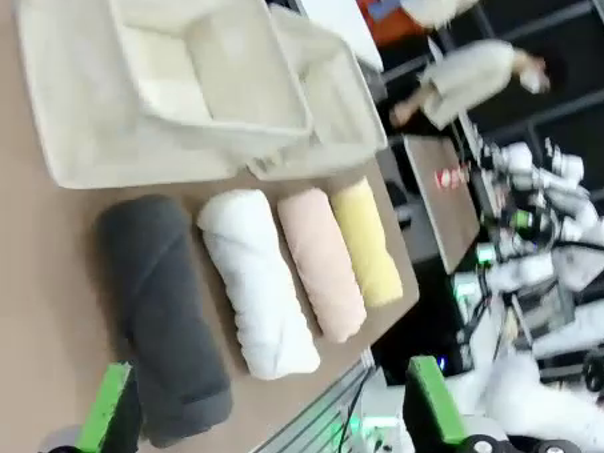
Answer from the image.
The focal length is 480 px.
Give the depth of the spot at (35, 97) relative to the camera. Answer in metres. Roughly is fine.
0.39 m.
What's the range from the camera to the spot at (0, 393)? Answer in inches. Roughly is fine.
11 in.
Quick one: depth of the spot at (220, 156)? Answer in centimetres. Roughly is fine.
54 cm.
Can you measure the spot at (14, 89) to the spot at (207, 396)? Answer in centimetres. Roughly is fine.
33 cm.
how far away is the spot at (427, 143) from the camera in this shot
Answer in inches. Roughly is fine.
91 in.
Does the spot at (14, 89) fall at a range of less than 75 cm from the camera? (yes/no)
Yes.
